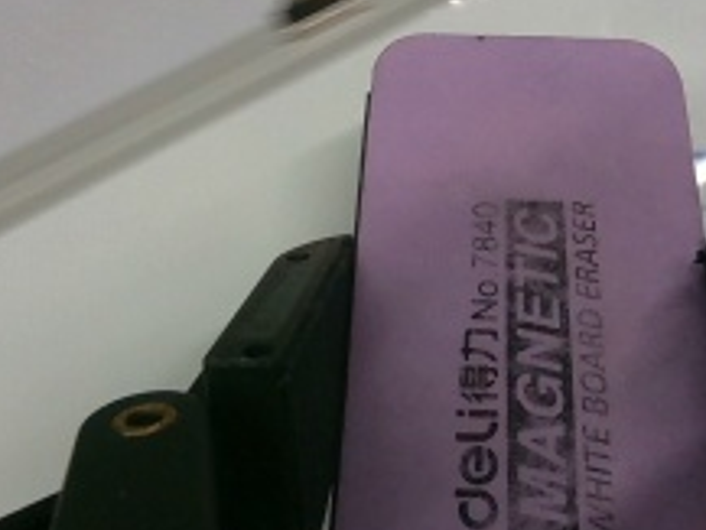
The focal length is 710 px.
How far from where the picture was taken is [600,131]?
95 millimetres

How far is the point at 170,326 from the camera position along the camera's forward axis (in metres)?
0.140

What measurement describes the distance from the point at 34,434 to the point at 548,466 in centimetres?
9.9

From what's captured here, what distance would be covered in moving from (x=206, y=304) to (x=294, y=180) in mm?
30

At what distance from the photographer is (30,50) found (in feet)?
0.637

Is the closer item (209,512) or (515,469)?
(209,512)

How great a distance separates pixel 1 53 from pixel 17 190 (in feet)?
0.182

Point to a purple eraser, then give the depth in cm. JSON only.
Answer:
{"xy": [538, 365], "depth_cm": 8.2}

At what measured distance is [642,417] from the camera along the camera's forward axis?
78 millimetres

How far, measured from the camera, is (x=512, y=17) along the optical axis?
15.4 centimetres

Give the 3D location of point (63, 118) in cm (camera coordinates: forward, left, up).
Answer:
(18.1, 6.8, 3.5)

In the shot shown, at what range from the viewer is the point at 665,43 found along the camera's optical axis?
143 millimetres

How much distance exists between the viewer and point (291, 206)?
14.5cm

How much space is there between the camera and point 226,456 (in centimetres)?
7.2

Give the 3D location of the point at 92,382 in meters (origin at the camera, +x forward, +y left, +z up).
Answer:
(0.138, 0.047, -0.022)

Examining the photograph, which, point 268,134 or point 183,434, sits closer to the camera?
point 183,434

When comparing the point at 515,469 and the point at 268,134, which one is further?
the point at 268,134

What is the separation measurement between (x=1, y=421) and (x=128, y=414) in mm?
82
